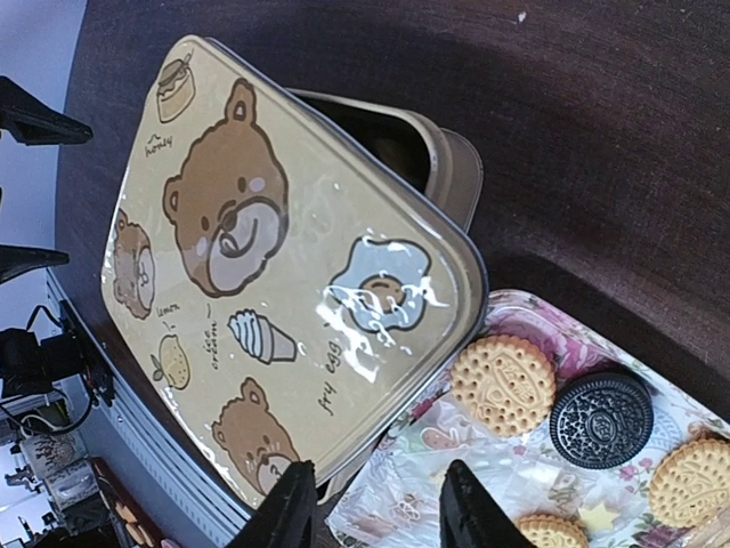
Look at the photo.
When swapping the lid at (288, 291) and the tan cookie at (503, 377), which object travels toward the right of the frame: the tan cookie at (503, 377) or the lid?
[A] the tan cookie
[B] the lid
B
From the camera's view, is it untrue that the tan cookie at (503, 377) is not to the right of the lid?
[A] yes
[B] no
A
